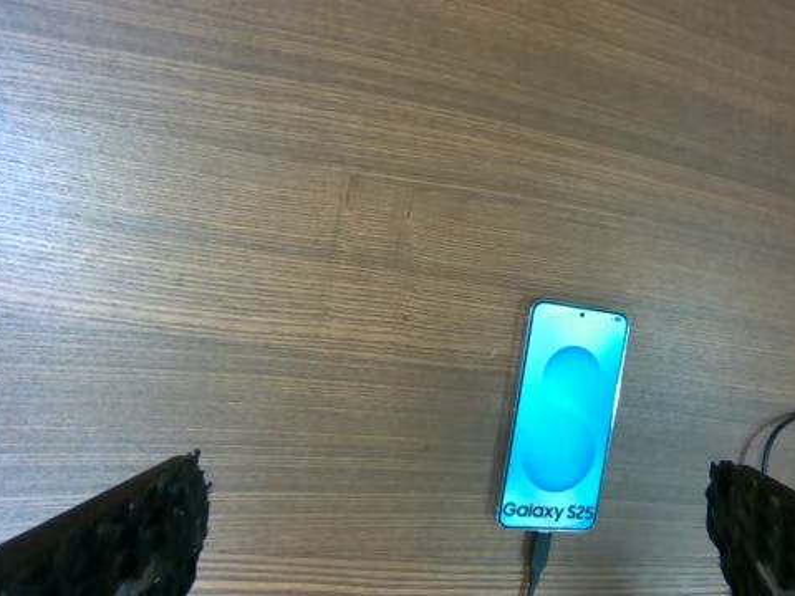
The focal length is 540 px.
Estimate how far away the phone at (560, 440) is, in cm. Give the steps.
Actual span ≈ 14.6 cm
Edges: (546, 530), (581, 306)
Span in pixels = √((581 − 546)² + (530 − 306)²) = 227 px
Distance = focal length × actual span ÷ span in pixels = 540 × 14.6 ÷ 227 = 34.7 cm
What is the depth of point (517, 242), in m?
0.34
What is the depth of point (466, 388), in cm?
33.3
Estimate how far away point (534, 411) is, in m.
0.34
